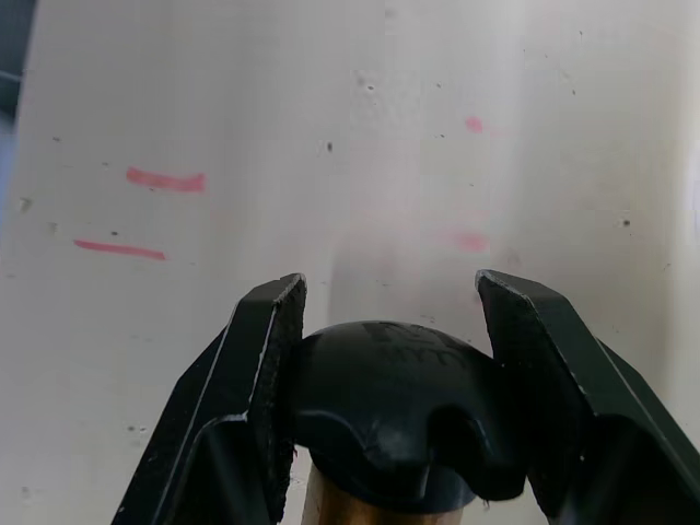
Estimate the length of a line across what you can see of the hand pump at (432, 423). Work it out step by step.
Physical span: about 4.0 cm
Edge pixels: (283, 423), (525, 423)
Apparent span = 525 - 283 = 242 px
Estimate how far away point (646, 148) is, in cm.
14.3
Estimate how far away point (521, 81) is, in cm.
13.8
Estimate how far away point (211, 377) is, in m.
0.06
